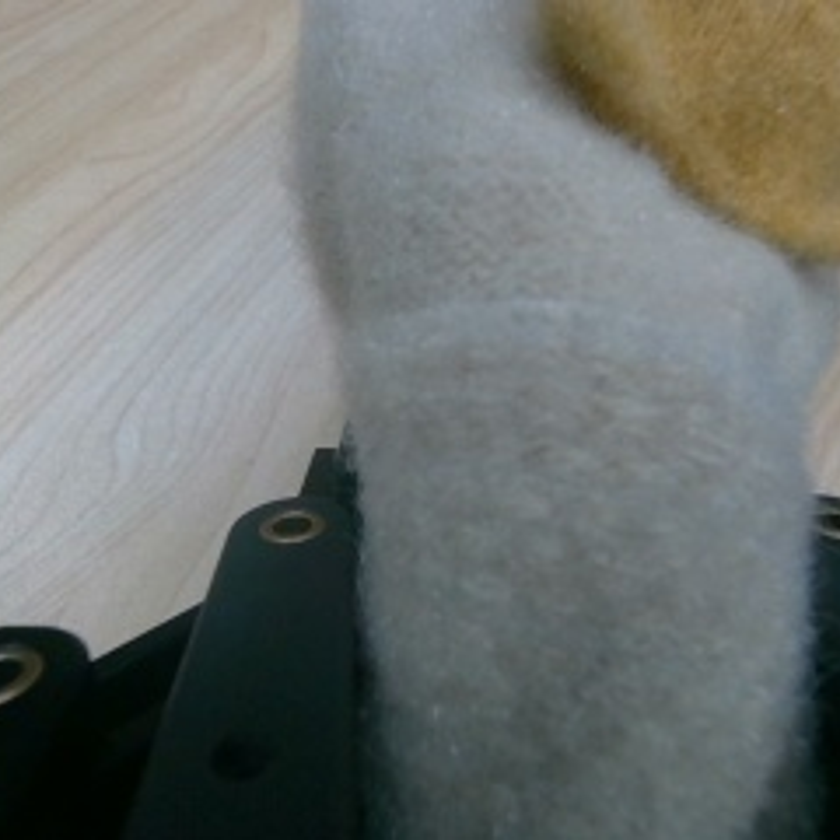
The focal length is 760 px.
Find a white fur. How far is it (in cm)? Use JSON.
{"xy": [586, 337], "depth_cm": 6.8}
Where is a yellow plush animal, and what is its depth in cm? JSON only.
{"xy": [740, 82], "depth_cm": 8.2}
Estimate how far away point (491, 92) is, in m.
0.08
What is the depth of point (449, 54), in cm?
8.0
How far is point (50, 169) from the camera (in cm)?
23.4
